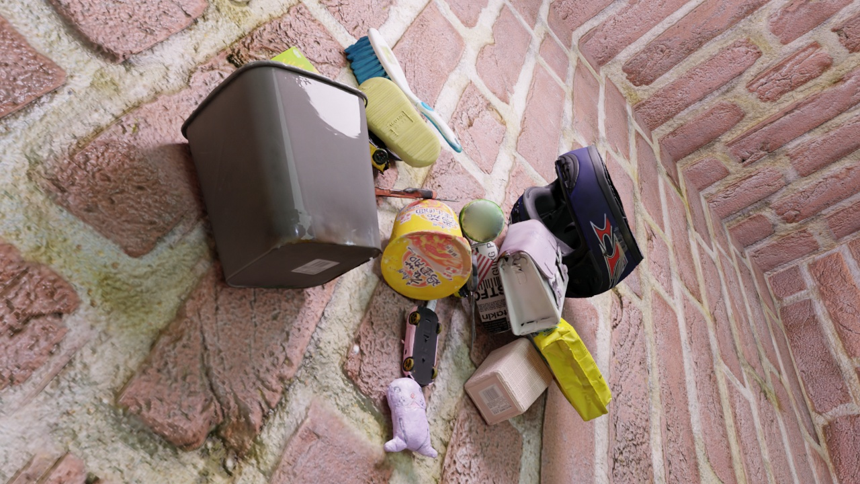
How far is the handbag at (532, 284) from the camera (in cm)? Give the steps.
Edge pixels: (521, 221), (544, 330)
Actual size ~ 19.1 cm
Size in the image = sqrt((544 - 521)**2 + (330 - 221)**2) = 111 px
Focal length ~ 620 px
Depth = focal length * actual size / size in the image = 620 * 19.1 / 111 = 106.7 cm
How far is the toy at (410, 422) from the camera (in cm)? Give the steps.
Edge pixels: (410, 377), (410, 450)
Actual size ~ 9.8 cm
Size in the image = 450 - 377 = 73 px
Depth = focal length * actual size / size in the image = 620 * 9.8 / 73 = 83.2 cm
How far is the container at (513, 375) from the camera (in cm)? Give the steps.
Edge pixels: (474, 404), (543, 360)
Actual size ~ 13.1 cm
Size in the image = sqrt((543 - 474)**2 + (404 - 360)**2) = 82 px
Depth = focal length * actual size / size in the image = 620 * 13.1 / 82 = 99.0 cm
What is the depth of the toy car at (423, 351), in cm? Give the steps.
Edge pixels: (425, 306), (418, 383)
Actual size ~ 11.6 cm
Size in the image = sqrt((425 - 418)**2 + (383 - 306)**2) = 77 px
Depth = focal length * actual size / size in the image = 620 * 11.6 / 77 = 93.4 cm
